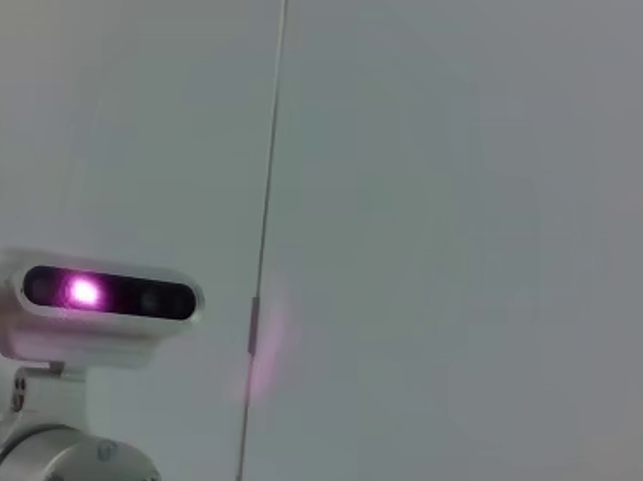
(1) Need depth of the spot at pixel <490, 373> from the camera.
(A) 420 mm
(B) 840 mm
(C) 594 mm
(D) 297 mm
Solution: (B)
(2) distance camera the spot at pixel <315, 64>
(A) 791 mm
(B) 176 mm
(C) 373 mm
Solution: (A)
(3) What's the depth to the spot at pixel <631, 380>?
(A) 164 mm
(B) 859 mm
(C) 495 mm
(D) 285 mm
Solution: (B)
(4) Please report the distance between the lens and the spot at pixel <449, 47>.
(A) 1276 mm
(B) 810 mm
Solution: (B)
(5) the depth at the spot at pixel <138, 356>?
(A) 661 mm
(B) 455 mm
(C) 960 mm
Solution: (B)
